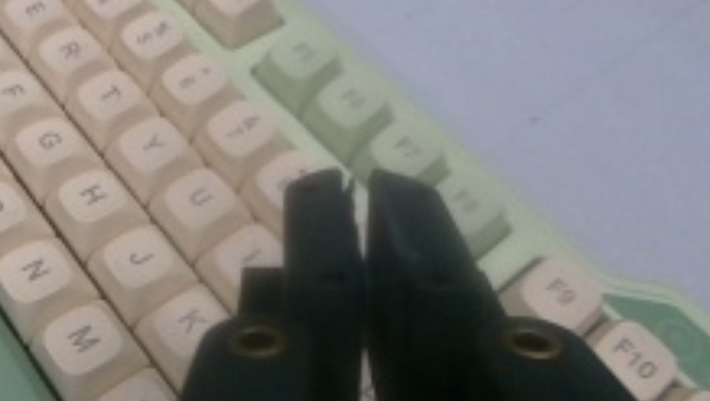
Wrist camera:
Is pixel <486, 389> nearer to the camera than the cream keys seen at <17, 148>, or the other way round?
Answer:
Pixel <486, 389>
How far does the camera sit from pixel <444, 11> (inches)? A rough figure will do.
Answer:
10 in
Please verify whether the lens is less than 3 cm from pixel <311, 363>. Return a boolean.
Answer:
False
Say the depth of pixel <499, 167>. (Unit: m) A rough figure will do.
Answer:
0.22 m
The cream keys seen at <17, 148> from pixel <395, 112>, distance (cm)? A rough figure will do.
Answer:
9 cm
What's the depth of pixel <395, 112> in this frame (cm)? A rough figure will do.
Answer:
18 cm
